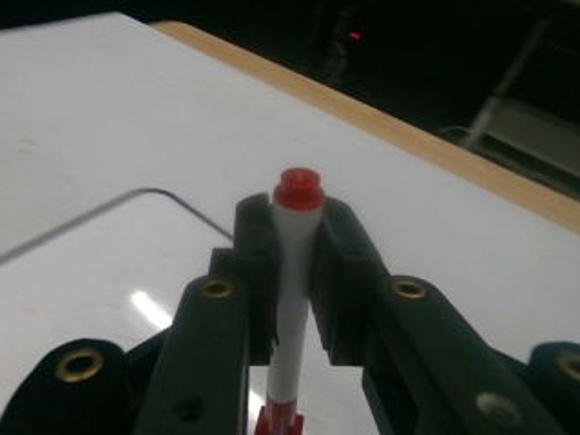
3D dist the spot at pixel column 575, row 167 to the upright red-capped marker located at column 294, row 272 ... 167 cm
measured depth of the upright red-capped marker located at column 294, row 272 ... 9 cm
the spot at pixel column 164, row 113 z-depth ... 32 cm
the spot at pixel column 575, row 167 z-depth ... 143 cm
